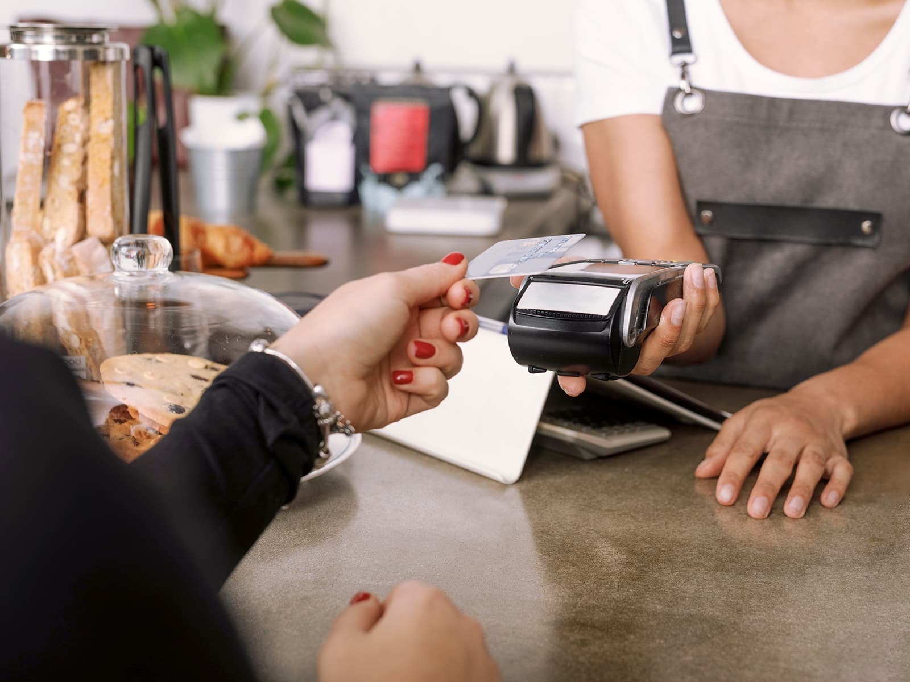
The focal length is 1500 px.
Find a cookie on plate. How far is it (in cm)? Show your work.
Position in the image: (158, 383)
Opposite edges: (102, 381), (210, 385)
Span in pixels = √((210 - 102)² + (385 - 381)²) = 108 px
Real span ≈ 7.6 cm
Distance = focal length · real span / span in pixels = 1500 · 7.6 / 108 = 105.6 cm
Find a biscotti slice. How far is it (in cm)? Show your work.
Position in the image: (104, 156)
Opposite edges: (104, 63), (106, 243)
Span in pixels = √((106 - 104)² + (243 - 63)²) = 180 px
Real span ≈ 15.1 cm
Distance = focal length · real span / span in pixels = 1500 · 15.1 / 180 = 125.8 cm
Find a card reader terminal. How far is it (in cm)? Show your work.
Position in the image: (591, 315)
Opposite edges: (509, 345), (717, 267)
Span in pixels = √((717 - 509)² + (345 - 267)²) = 222 px
Real span ≈ 15.2 cm
Distance = focal length · real span / span in pixels = 1500 · 15.2 / 222 = 102.7 cm
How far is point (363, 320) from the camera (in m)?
1.004
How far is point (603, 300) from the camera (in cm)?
101.8
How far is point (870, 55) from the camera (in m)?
1.458
